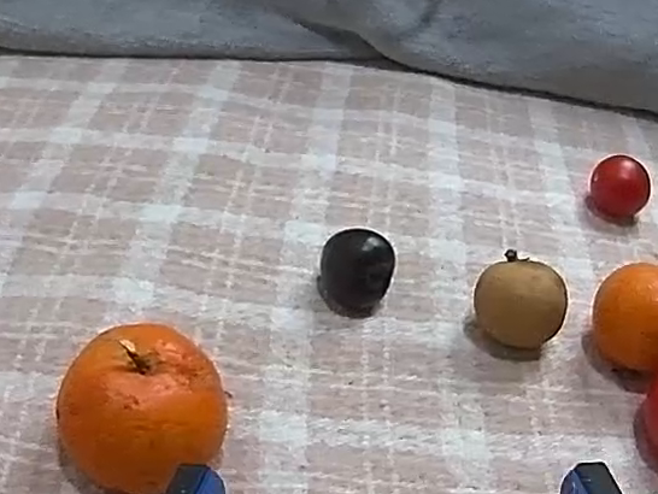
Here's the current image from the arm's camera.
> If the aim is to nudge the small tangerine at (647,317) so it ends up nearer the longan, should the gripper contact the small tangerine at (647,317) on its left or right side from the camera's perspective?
right
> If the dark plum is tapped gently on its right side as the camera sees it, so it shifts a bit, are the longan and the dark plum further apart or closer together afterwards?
further apart
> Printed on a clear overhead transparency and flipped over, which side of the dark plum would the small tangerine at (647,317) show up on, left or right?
left
